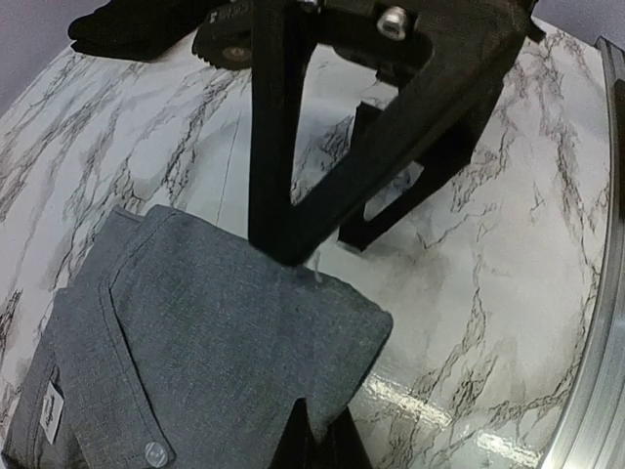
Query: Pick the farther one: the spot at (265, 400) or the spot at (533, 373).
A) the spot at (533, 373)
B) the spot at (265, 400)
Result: A
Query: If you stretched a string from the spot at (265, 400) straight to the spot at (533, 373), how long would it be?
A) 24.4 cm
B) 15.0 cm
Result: B
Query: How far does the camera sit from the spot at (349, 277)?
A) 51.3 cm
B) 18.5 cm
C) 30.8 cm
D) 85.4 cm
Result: B
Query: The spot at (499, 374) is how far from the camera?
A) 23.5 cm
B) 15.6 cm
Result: B
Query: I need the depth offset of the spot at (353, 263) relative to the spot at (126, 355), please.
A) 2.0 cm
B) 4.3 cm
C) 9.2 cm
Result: B
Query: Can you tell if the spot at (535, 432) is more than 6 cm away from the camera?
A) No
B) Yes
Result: B
